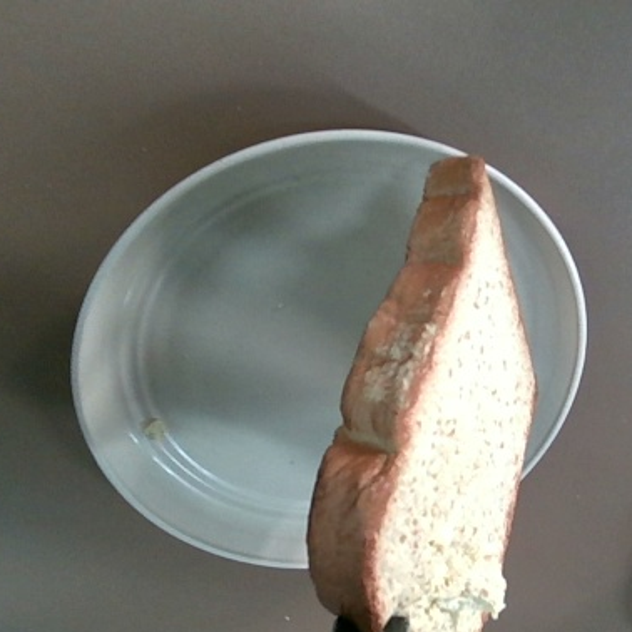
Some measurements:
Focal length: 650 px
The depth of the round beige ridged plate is 23.9 cm.
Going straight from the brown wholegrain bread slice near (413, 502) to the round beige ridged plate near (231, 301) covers 12.9 cm.
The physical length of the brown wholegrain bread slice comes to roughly 11.7 cm.
